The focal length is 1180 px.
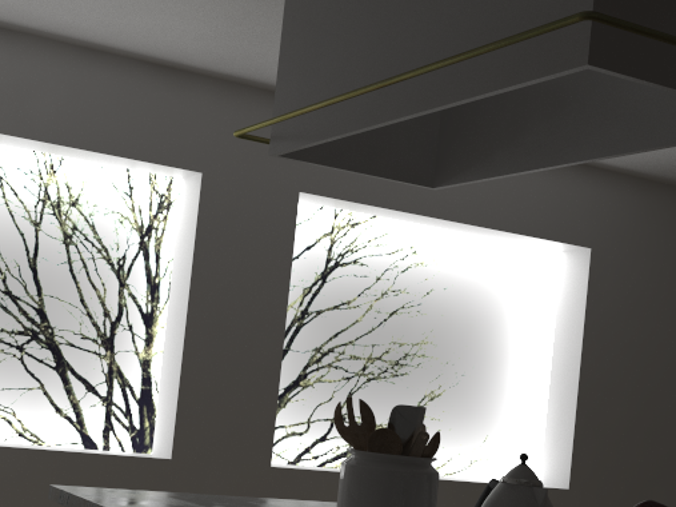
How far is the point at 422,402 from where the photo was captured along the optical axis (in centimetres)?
622

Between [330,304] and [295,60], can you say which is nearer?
[295,60]

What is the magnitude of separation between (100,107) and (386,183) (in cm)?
145

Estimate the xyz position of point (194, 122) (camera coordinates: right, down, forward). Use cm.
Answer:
(-63, -57, 519)

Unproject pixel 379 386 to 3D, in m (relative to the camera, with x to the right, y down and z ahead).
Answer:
(0.21, 0.68, 6.09)

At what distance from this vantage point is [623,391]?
6392 mm

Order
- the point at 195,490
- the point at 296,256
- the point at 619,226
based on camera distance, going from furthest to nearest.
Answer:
1. the point at 619,226
2. the point at 296,256
3. the point at 195,490

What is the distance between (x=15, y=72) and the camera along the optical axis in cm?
479

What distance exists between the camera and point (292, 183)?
543 centimetres

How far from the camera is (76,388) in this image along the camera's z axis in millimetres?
5260

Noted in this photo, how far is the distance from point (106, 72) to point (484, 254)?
2436 millimetres

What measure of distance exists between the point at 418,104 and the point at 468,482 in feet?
13.7

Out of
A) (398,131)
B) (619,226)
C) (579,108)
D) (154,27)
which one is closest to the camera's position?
(579,108)

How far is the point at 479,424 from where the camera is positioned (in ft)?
21.0

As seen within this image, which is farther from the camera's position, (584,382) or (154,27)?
(584,382)

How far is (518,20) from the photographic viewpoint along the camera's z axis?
174 centimetres

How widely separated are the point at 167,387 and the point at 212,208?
817 millimetres

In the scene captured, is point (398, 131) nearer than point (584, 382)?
Yes

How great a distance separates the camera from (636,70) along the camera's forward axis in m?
1.64

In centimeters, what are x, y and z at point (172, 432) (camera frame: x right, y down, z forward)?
(-72, 78, 507)

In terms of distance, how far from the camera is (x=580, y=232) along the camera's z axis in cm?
629

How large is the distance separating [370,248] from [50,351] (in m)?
1.77

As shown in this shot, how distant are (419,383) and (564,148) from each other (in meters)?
4.10
